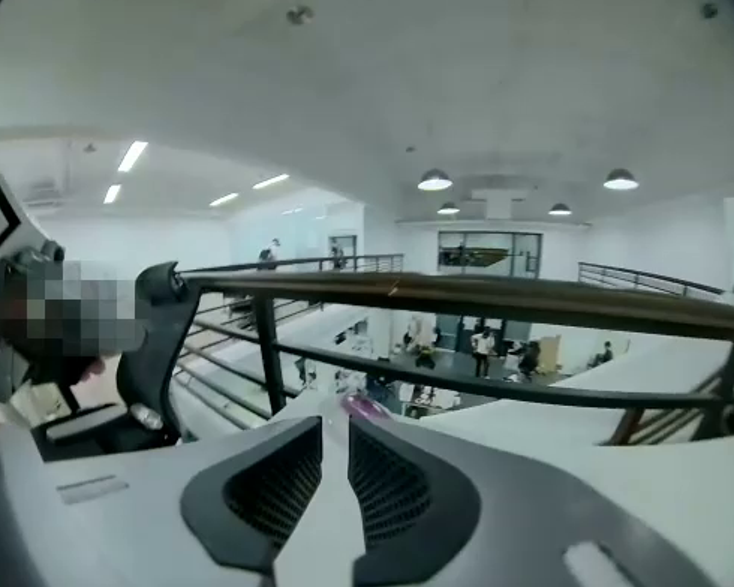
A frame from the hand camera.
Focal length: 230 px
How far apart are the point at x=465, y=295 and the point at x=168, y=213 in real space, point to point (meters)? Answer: 8.49 metres
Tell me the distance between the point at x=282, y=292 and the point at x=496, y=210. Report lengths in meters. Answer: 6.56 metres
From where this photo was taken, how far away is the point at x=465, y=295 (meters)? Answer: 0.42 metres
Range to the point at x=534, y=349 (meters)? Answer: 6.70 metres
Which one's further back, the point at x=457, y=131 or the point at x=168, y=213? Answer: the point at x=168, y=213
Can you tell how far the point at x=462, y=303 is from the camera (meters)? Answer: 0.43 metres
